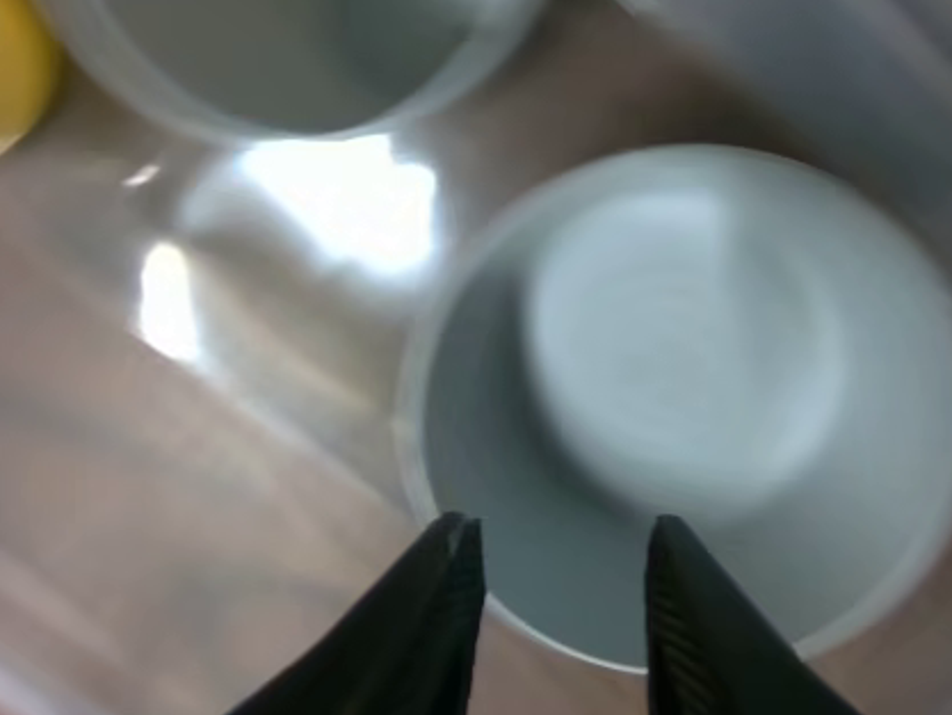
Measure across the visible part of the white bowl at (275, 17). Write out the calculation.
Real size: about 12.8 cm
Opposite edges: (51, 17), (535, 17)
Size in pixels = 535 - 51 = 484 px
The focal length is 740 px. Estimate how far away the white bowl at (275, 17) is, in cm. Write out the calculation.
Distance from the camera = focal length * real size / size in pixels = 740 * 12.8 / 484 = 19.6 cm
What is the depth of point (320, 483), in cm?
22.5
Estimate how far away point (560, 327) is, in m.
0.21
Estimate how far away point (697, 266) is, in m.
0.21
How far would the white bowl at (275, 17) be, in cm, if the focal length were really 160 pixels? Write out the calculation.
Distance from the camera = focal length * real size / size in pixels = 160 * 12.8 / 484 = 4.2 cm
